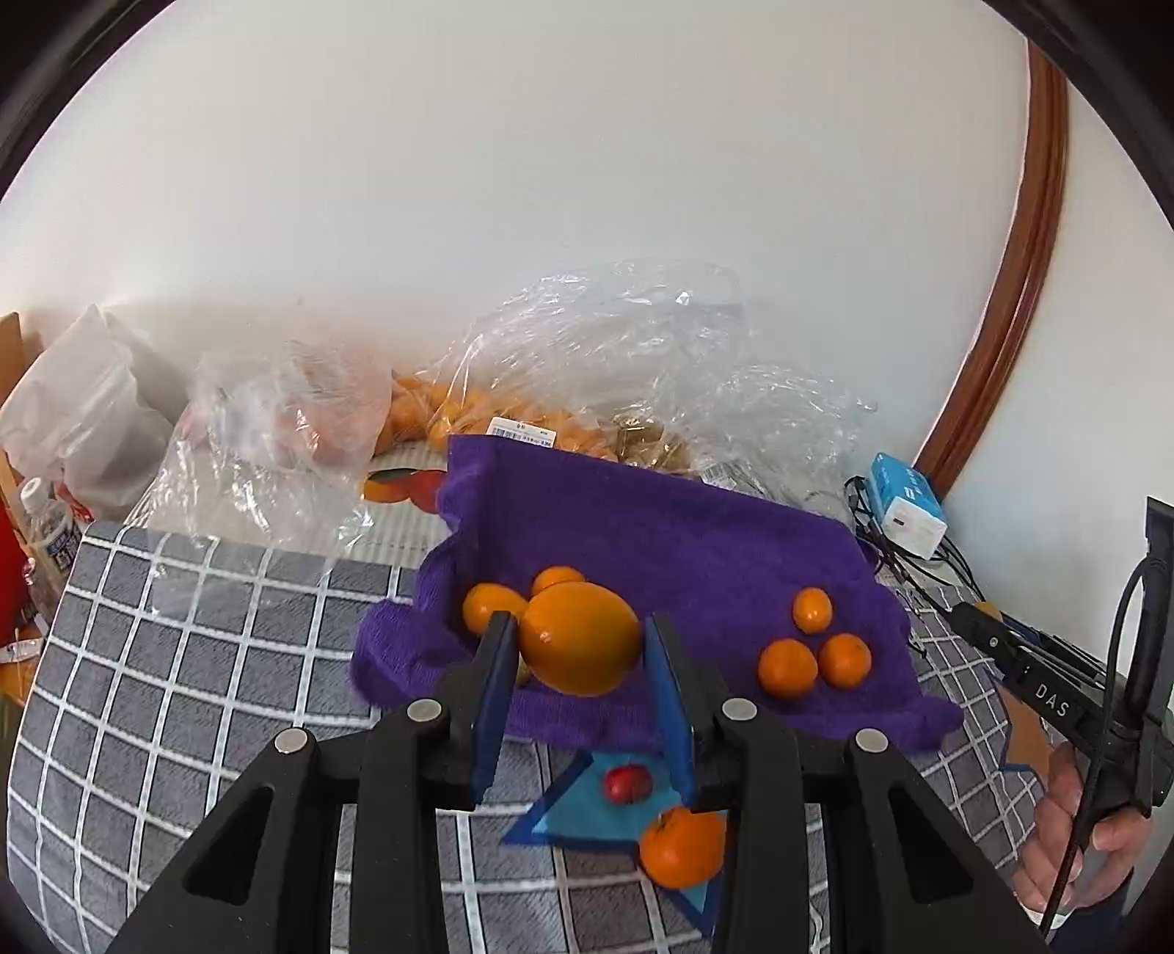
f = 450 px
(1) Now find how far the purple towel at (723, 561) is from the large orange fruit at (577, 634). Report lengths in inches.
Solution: About 10 in.
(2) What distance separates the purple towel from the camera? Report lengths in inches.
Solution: Maybe 13 in.
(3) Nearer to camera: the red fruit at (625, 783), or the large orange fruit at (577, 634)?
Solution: The large orange fruit, by the look of it.
